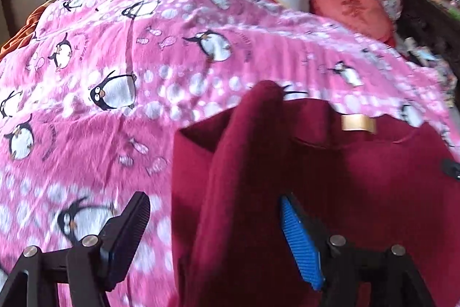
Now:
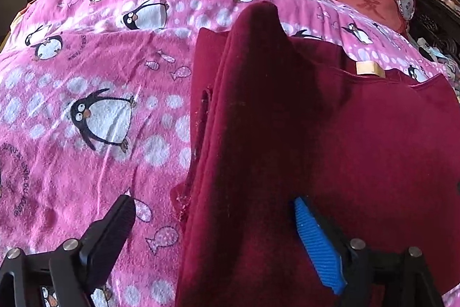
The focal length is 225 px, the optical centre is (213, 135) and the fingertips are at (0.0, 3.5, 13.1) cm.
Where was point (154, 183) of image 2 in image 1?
[146, 287]
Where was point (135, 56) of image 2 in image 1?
[107, 150]
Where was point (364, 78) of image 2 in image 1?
[354, 142]
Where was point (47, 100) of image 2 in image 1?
[33, 210]
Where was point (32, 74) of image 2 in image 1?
[12, 178]
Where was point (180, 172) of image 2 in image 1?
[166, 276]
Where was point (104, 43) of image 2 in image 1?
[74, 136]
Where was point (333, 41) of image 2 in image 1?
[319, 94]
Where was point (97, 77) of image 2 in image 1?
[74, 183]
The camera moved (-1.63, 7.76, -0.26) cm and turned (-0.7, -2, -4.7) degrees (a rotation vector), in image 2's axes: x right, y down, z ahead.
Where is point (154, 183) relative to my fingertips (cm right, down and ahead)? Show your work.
Match in image 1: (146, 287)
Lens distortion: too large to triangulate
Estimated depth ≈ 14.1 cm
Right of the camera ≈ -3.9 cm
Down from the camera ≈ 3.1 cm
From the fingertips = (right, down, depth) - fingertips = (-3.9, 3.1, 14.1) - (0.0, 3.5, 13.1) = (-3.9, -0.4, 1.0) cm
Would the fingertips close on that exact spot? maybe
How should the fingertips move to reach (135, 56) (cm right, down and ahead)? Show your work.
Match in image 1: (107, 150)
Lens distortion: too large to triangulate
Estimated depth ≈ 19.1 cm
Right of the camera ≈ -7.3 cm
Down from the camera ≈ -7.4 cm
From the fingertips = (right, down, depth) - fingertips = (-7.3, -7.4, 19.1) - (0.0, 3.5, 13.1) = (-7.3, -10.9, 6.0) cm
Would the fingertips close on that exact spot? no
